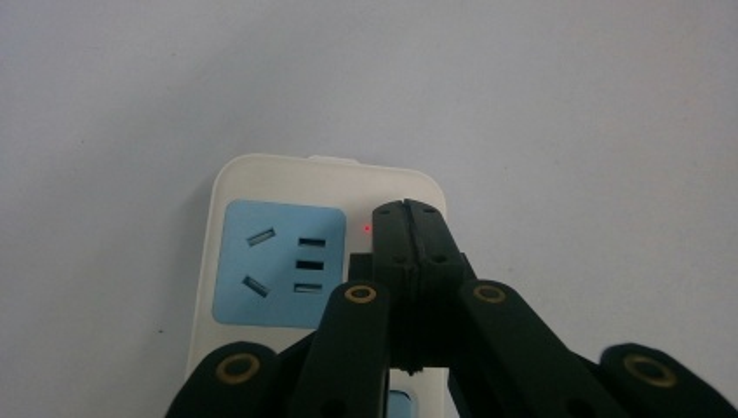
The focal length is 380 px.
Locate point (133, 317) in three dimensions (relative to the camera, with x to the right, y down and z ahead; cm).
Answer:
(-7.9, 3.6, 12.5)

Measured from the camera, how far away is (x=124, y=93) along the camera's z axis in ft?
0.453

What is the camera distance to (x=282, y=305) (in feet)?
0.345

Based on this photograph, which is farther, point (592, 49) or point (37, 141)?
point (592, 49)

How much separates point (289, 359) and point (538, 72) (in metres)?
0.160

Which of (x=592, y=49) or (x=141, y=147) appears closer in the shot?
(x=141, y=147)

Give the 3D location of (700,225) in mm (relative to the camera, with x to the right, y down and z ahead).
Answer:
(144, 7, 163)

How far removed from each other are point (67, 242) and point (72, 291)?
0.016m

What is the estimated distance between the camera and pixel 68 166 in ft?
0.428

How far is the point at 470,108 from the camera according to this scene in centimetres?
15.8

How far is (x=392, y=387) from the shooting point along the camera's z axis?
104mm

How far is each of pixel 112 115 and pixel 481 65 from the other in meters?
0.147

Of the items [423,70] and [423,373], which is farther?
[423,70]

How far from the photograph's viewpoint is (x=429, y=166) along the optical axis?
151 mm

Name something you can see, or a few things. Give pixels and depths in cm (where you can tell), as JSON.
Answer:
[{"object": "blue socket panel", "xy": [279, 263], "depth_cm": 10.7}, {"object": "tiny red light", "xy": [368, 227]}, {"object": "black switch", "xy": [359, 263], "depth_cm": 9.5}]

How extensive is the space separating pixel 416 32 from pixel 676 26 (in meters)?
0.131

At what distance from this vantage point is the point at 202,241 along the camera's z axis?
13.2 centimetres

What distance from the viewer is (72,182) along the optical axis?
0.426 ft
